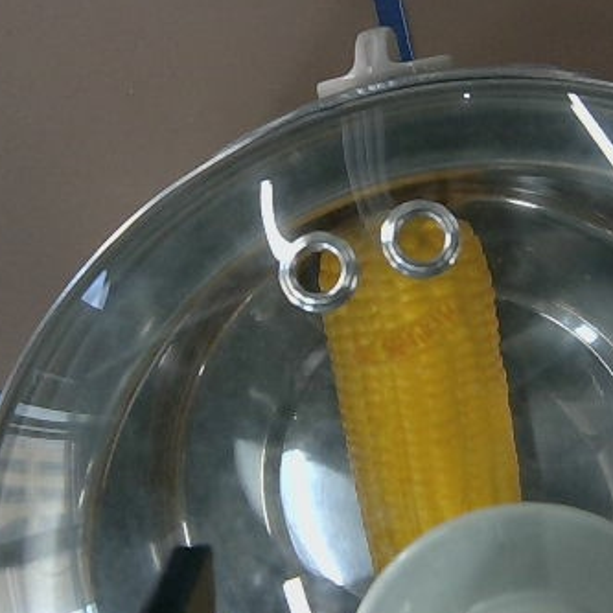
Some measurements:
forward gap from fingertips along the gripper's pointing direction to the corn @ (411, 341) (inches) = 3.2
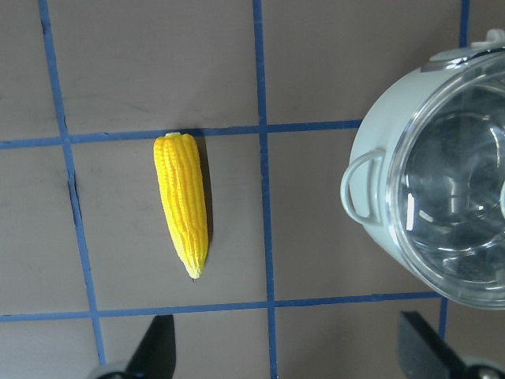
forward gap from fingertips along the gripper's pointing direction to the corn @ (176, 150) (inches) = 9.9
